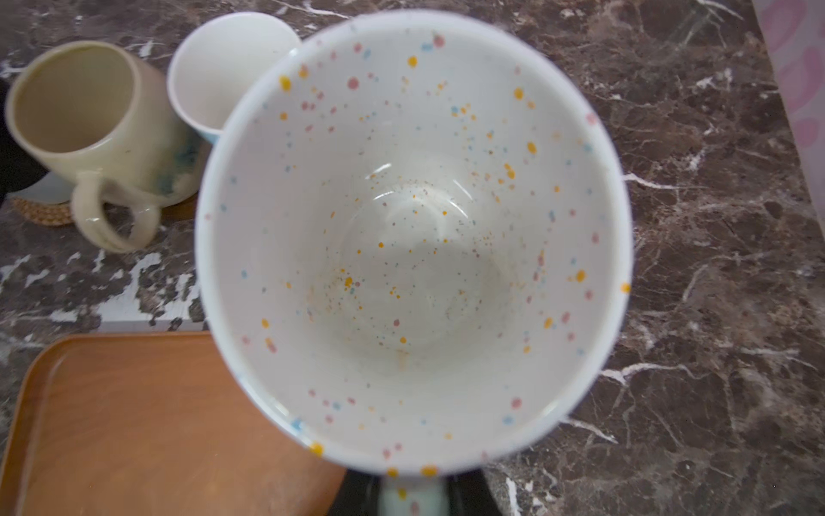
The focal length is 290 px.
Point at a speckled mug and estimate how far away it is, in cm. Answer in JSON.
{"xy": [414, 241], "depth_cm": 13.0}
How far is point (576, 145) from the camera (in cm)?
6.4
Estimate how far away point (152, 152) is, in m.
0.202
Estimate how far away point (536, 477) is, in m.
0.224
